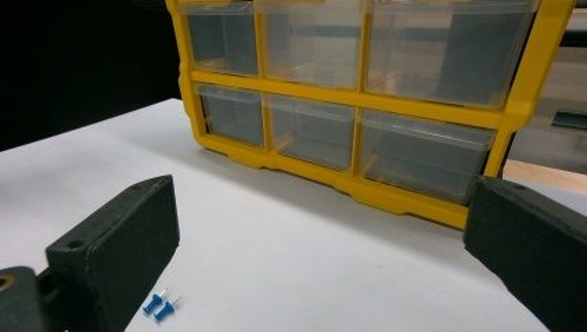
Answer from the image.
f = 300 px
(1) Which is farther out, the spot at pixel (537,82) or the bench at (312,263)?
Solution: the bench at (312,263)
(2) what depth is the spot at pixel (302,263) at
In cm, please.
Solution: 26.3 cm
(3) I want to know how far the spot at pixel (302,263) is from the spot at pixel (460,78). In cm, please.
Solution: 20.1 cm
